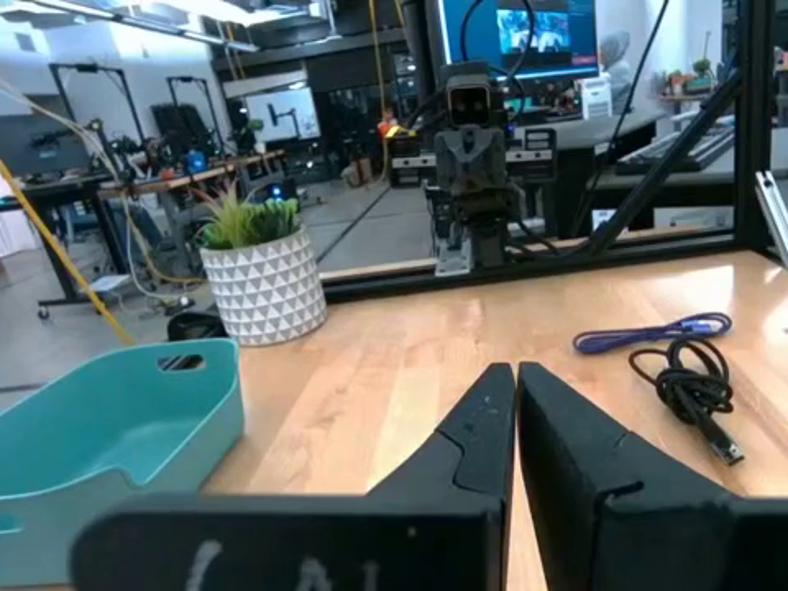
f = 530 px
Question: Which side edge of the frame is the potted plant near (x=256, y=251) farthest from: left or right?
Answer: right

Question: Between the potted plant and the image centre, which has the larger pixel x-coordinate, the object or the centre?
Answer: the centre

